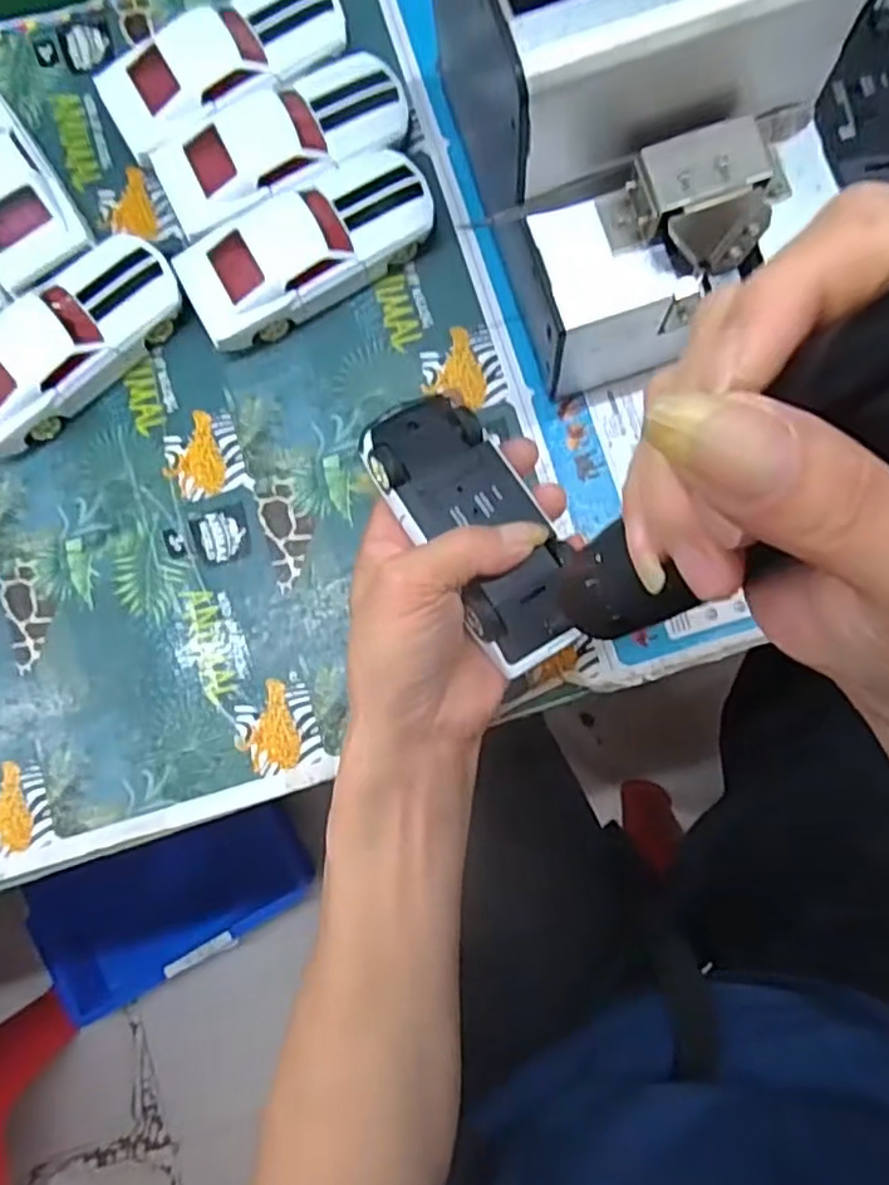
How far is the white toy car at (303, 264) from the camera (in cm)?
37.6
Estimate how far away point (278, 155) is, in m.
0.365
